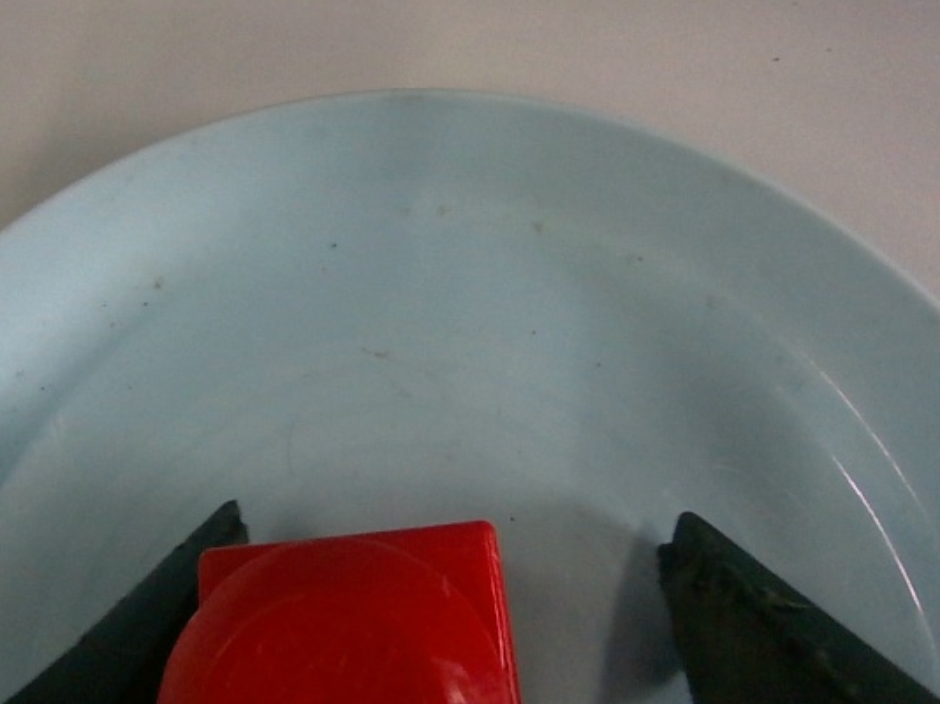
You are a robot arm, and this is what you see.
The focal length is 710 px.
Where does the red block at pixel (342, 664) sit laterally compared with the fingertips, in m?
Left: 0.013 m.
